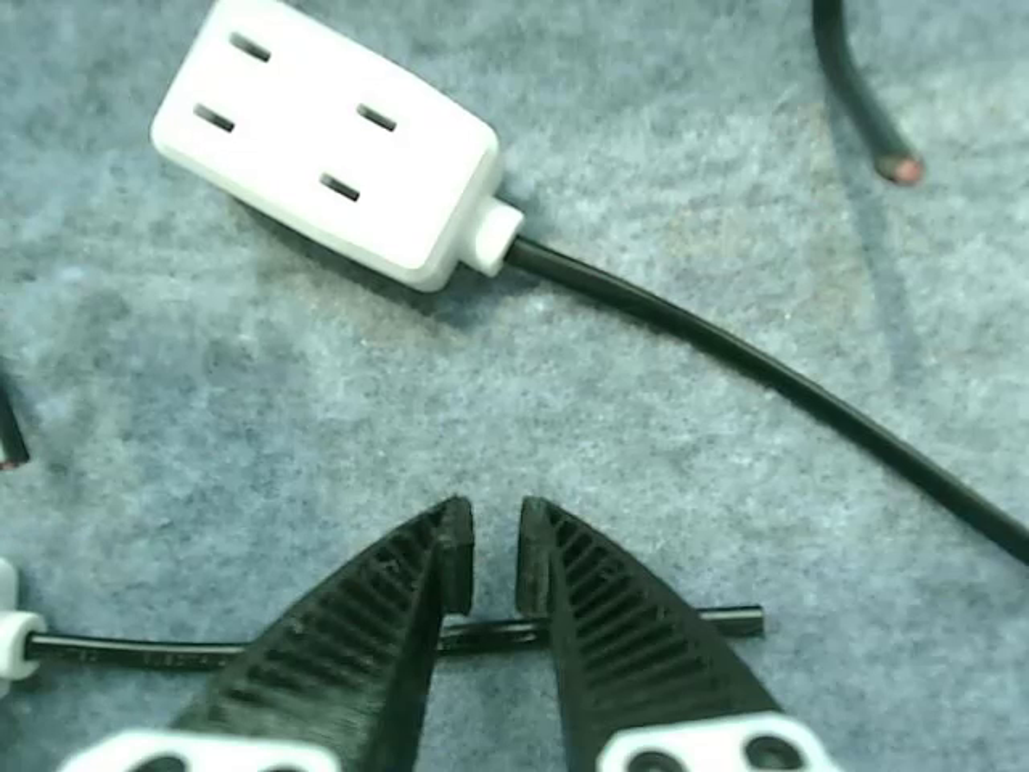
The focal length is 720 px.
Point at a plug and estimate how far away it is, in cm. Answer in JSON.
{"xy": [319, 132], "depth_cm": 11.1}
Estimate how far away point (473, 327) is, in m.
0.129
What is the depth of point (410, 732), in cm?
9.2
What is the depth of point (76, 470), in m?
0.137
